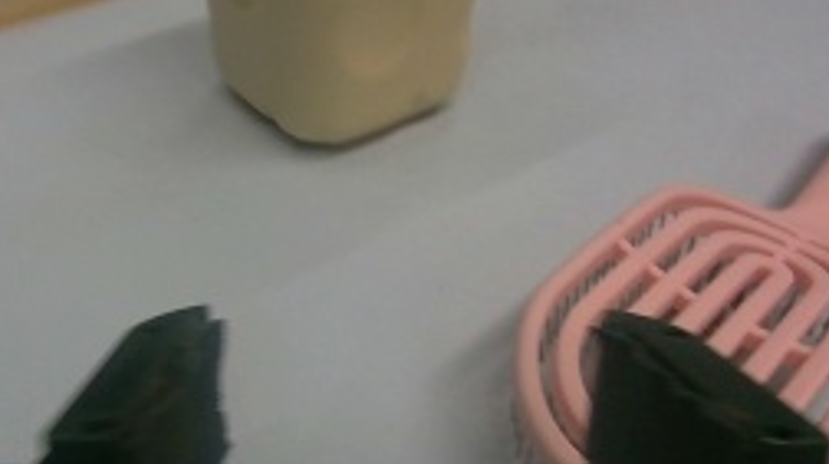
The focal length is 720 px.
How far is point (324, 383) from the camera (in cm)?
19.8
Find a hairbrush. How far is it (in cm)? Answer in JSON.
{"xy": [741, 287], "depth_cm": 18.3}
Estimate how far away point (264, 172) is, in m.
0.260
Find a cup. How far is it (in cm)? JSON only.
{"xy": [343, 31], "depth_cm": 22.8}
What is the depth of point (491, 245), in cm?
23.6
